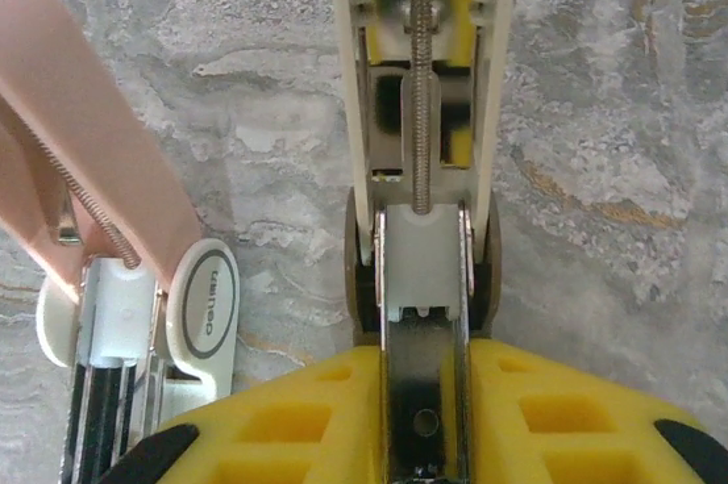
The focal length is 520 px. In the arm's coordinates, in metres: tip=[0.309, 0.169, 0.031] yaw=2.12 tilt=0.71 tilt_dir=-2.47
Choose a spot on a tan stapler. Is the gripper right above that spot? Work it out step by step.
Tan stapler: pixel (419, 30)
Going straight down, the gripper lands at: (426, 368)
Offset right in the picture ≈ 0.003 m
Offset up in the picture ≈ 0.047 m
Picture right, in the arm's axes = (cos(yaw), sin(yaw)) = (cos(2.12), sin(2.12)) = (-0.522, 0.853)
Picture up, in the arm's axes = (-sin(yaw), cos(yaw)) = (-0.853, -0.522)
Move = offset right * picture right + offset up * picture up = 0.003 * (-0.522, 0.853) + 0.047 * (-0.853, -0.522) = (-0.042, -0.022) m
New position = tip + move = (0.309, 0.169) + (-0.042, -0.022) = (0.267, 0.147) m
Distance to move = sqrt((-0.042)^2 + (-0.022)^2) = 0.047 m
Lined up (within 0.02 m)? 0.047 >= 0.02, so no
